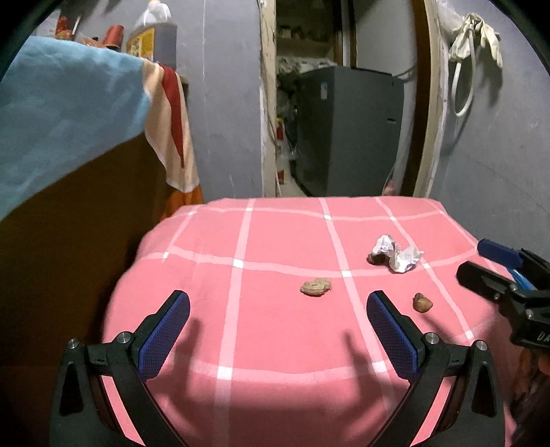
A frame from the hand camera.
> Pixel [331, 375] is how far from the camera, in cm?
11.3 cm
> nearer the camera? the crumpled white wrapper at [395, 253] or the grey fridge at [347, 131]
The crumpled white wrapper
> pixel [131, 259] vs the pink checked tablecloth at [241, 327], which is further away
Pixel [131, 259]
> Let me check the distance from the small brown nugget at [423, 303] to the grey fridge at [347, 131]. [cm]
100.8 cm
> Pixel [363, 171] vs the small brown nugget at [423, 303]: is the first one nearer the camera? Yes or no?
No
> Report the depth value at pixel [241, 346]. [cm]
12.8 cm
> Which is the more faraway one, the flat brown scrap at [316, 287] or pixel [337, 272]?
Pixel [337, 272]
